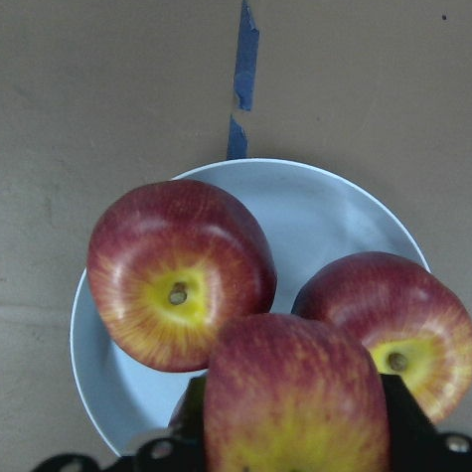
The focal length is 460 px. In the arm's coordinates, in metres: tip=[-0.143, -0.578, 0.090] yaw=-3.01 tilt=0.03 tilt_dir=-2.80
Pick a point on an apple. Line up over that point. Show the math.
Apple: at (180, 262)
Going straight down, the gripper lands at: (279, 329)
Offset right in the image ≈ -0.040 m
Offset up in the image ≈ 0.049 m
Image right, in the arm's axes = (cos(yaw), sin(yaw)) = (cos(-3.01), sin(-3.01)) = (-0.991, -0.131)
Image up, in the arm's axes = (-sin(yaw), cos(yaw)) = (0.131, -0.991)
Move = offset right × image right + offset up × image up = -0.040 × (-0.991, -0.131) + 0.049 × (0.131, -0.991) = (0.046, -0.043) m
New position = tip + move = (-0.143, -0.578) + (0.046, -0.043) = (-0.097, -0.621) m
Length of the move = √(0.046² + (-0.043)²) = 0.063 m
Already lined up (within 0.02 m)? 0.063 ≥ 0.02, so no
